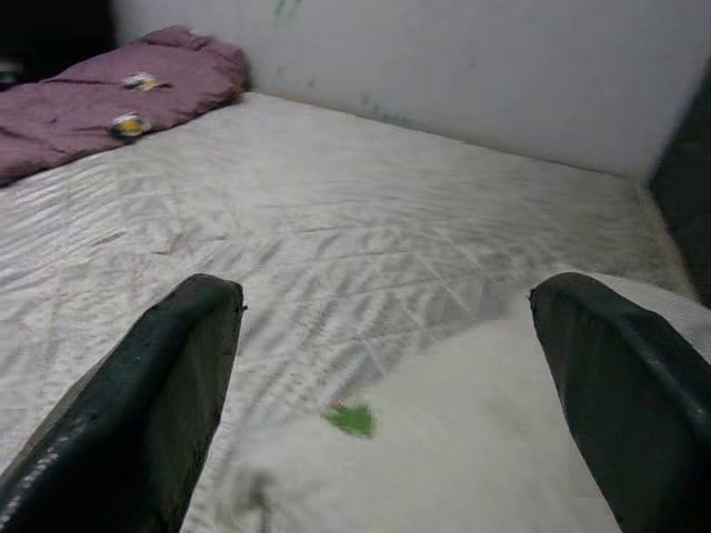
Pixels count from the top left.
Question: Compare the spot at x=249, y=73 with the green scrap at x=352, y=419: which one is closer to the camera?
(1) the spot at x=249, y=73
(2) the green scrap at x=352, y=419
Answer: 2

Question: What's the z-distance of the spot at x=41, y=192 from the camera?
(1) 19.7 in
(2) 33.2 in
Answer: 2

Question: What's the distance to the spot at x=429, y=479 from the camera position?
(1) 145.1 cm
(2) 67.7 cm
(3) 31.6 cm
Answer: 3

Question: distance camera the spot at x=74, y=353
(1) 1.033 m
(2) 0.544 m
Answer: 2

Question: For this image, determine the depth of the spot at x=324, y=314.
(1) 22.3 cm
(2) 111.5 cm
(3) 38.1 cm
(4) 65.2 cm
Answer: 4

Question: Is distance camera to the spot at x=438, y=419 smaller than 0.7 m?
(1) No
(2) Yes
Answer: 2

